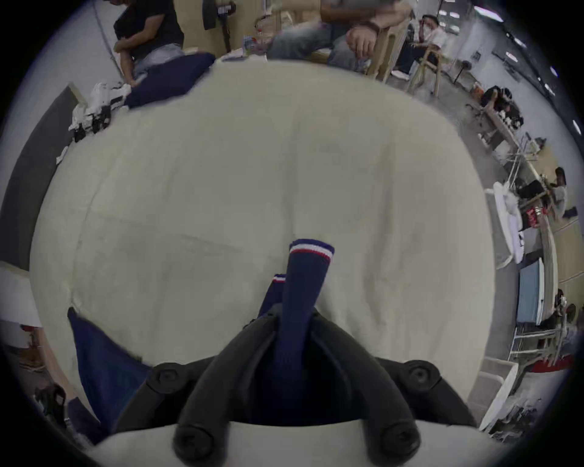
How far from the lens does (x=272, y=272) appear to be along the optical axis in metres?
0.18

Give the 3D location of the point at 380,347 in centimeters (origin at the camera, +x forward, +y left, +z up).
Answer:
(15.9, -10.5, -13.4)

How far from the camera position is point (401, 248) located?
0.637 ft

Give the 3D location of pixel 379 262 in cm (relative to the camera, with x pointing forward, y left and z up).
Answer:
(18.8, -10.5, -3.4)

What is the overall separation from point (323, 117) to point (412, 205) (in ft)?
0.69

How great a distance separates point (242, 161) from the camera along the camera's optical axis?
219mm

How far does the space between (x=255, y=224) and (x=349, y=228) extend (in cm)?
11.0

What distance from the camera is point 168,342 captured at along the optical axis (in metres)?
0.15

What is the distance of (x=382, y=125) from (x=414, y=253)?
24.9 centimetres

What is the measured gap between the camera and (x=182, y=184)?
0.681ft

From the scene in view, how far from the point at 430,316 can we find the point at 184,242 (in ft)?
1.11

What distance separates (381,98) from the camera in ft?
1.00

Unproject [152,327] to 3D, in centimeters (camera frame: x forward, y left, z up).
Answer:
(15.1, 17.7, -11.9)

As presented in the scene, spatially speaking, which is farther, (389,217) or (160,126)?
(160,126)

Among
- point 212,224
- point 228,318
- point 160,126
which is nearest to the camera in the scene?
point 228,318

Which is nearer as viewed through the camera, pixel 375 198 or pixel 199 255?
pixel 199 255

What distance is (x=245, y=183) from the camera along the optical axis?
209 millimetres

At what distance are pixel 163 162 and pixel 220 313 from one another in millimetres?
251

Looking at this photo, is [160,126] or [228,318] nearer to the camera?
[228,318]

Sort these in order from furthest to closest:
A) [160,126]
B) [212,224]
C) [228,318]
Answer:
[160,126] → [212,224] → [228,318]

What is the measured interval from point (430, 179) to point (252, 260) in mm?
319

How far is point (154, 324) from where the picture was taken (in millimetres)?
152

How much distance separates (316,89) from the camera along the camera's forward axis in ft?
0.95
